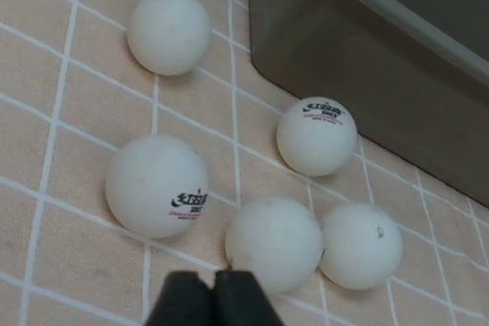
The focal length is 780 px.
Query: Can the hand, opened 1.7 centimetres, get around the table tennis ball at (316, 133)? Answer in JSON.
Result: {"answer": false}
